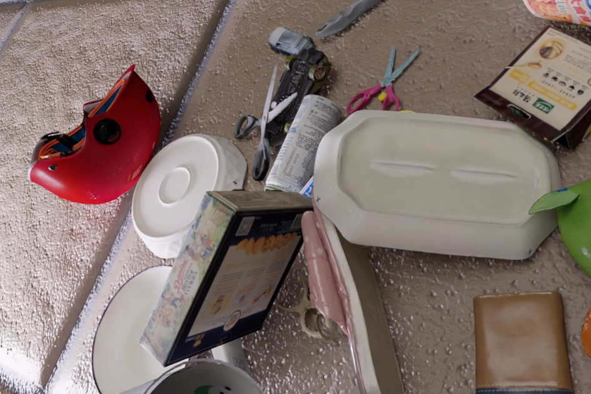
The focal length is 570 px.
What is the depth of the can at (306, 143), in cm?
78.0
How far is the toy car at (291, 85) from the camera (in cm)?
84.3
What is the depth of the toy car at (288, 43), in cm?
91.6
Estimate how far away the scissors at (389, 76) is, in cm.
79.4
